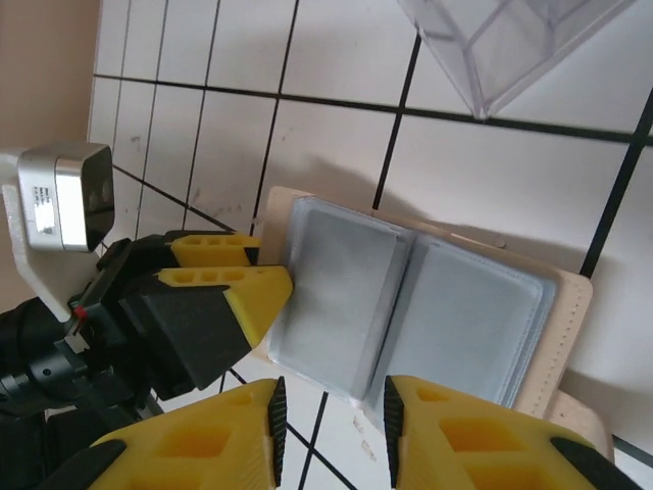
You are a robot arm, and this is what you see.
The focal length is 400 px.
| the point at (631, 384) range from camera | 13.5 cm |
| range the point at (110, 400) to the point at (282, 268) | 9.9 cm |
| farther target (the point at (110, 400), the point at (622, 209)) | the point at (110, 400) |
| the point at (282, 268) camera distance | 21.4 cm |
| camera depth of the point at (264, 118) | 27.6 cm |
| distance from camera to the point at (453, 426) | 6.9 cm |
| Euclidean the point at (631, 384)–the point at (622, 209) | 5.9 cm |
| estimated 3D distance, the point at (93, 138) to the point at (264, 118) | 37.9 cm |
